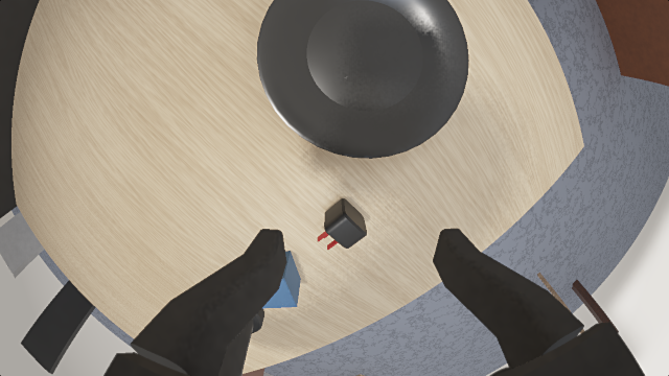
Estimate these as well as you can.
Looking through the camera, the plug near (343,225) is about 19 centimeters away.
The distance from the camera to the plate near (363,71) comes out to 17 centimeters.
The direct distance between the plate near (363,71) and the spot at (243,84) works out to 10 centimeters.
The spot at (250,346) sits 33 centimeters from the camera.
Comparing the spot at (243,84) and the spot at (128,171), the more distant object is the spot at (128,171).
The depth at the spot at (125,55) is 15 centimeters.
